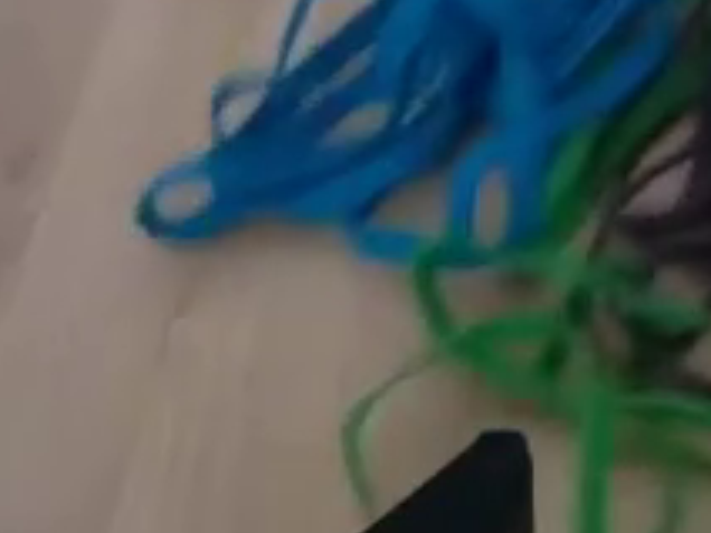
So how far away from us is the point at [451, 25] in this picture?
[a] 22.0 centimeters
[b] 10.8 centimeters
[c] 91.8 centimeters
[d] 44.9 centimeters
[a] 22.0 centimeters
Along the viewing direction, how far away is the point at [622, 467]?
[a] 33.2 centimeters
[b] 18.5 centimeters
[b] 18.5 centimeters
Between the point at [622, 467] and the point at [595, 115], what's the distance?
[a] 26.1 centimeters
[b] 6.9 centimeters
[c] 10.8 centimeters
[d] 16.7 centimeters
[b] 6.9 centimeters
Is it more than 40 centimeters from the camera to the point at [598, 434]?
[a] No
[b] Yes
[a] No
